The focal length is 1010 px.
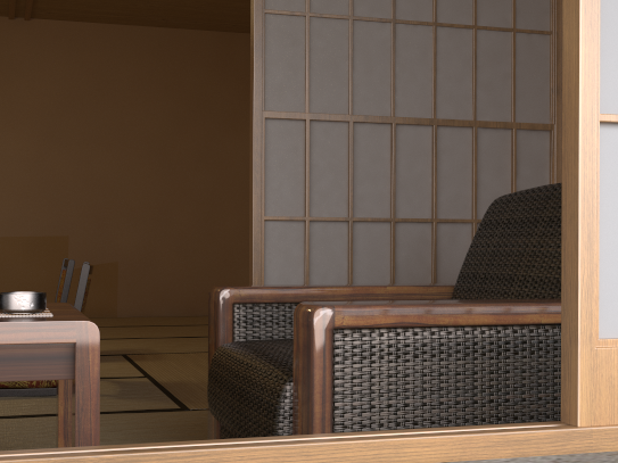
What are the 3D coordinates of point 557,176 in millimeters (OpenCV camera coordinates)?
(771, -170, 3138)

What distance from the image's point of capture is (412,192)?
365 cm

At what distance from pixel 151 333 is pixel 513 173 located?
14.5ft

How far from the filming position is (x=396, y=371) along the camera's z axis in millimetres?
1720

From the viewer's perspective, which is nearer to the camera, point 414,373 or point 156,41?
point 414,373

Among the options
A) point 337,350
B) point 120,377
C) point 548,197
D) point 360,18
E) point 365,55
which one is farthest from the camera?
point 120,377

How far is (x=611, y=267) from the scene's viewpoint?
3307 mm

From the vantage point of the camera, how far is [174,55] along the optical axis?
345 inches

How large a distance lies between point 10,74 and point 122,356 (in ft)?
12.1

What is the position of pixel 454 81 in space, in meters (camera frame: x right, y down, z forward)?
(0.58, -0.59, 3.99)

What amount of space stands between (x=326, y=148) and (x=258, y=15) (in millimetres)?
501

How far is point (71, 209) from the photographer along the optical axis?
27.9 ft

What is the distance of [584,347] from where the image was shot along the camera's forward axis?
4.13 ft

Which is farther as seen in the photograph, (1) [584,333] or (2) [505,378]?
(2) [505,378]

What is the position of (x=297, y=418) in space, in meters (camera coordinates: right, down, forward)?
(-0.02, 0.33, 1.76)

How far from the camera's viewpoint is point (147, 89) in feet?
28.5

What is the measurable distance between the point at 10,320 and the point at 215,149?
7.24 meters

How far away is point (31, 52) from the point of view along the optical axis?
27.6 feet

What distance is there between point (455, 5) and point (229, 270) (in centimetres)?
527

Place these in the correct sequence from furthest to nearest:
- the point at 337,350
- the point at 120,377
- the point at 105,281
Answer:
the point at 105,281 > the point at 120,377 > the point at 337,350

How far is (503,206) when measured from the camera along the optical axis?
2.49 metres

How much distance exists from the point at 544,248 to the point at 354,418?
716 millimetres

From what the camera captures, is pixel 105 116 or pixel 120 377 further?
pixel 105 116
